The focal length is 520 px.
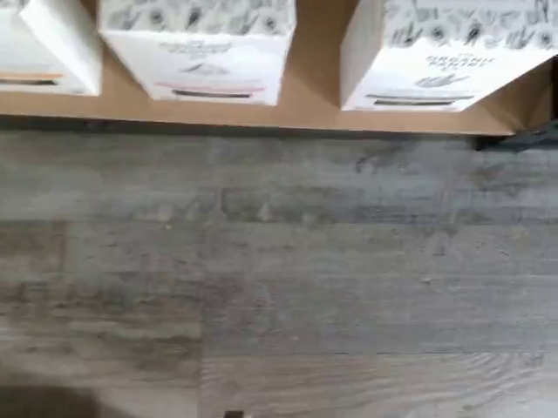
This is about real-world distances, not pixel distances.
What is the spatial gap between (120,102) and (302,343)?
312 millimetres

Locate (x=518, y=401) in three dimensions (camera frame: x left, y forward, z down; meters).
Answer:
(-0.259, 0.591, 0.204)

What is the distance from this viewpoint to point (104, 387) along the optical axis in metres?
0.559

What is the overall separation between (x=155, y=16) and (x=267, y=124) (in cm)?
20.1

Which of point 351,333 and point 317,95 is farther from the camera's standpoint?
point 351,333

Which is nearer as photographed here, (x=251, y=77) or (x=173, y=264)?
(x=251, y=77)

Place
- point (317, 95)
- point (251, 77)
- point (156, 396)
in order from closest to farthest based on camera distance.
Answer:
point (251, 77), point (317, 95), point (156, 396)

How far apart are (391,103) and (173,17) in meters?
0.228

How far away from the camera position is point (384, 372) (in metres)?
0.580

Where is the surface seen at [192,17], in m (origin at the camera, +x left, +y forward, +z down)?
(0.059, 0.332, -0.126)

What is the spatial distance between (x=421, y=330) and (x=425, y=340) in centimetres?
1.2

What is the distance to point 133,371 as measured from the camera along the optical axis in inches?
22.11

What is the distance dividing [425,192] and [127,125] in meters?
0.339

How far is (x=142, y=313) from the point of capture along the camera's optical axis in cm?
56.6

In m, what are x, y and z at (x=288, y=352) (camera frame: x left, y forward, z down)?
(-0.002, 0.574, 0.146)

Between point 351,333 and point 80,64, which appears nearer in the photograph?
point 80,64

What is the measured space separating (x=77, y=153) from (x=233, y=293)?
0.742 ft

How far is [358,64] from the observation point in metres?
0.418

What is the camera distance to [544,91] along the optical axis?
527 mm

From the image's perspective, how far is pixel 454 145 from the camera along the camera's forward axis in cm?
60.2

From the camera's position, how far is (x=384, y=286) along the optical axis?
0.586 m

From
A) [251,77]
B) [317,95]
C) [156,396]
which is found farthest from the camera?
[156,396]

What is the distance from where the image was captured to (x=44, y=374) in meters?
0.556
